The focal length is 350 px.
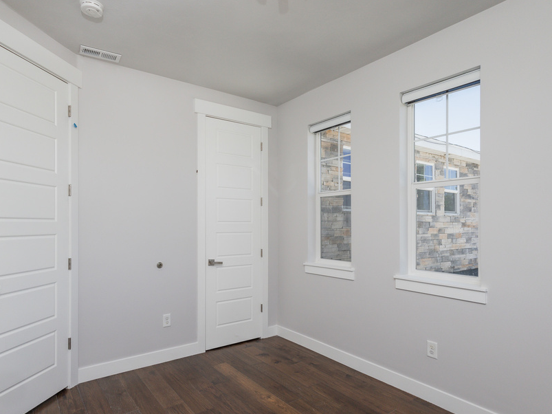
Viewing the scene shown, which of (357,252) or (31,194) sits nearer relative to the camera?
(31,194)

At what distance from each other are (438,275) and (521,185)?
91cm

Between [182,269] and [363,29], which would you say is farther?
[182,269]

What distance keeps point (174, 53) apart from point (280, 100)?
155cm

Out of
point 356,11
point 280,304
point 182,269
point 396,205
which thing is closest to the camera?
point 356,11

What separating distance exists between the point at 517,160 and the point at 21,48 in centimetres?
343

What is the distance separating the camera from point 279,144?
4359mm

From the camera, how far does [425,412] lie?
2.57 m

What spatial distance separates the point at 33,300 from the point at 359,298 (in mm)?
2672

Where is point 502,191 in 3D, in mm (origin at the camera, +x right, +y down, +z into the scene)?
(1485, -104, 2372)

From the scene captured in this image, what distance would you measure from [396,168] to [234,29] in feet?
5.65

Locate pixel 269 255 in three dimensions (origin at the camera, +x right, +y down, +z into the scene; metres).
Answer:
(-0.08, 0.58, 4.27)

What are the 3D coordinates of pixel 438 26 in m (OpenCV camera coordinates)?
(1.21, -1.34, 2.63)

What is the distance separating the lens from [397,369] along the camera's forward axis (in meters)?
2.98

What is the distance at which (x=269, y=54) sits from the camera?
3031mm

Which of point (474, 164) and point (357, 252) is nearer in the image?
point (474, 164)

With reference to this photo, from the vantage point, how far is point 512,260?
2.32m

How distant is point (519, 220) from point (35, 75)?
3.48 m

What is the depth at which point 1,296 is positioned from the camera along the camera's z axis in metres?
2.25

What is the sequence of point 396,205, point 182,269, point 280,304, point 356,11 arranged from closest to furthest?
point 356,11
point 396,205
point 182,269
point 280,304

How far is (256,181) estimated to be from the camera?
164 inches

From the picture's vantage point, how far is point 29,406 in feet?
8.01

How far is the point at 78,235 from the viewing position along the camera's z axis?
116 inches
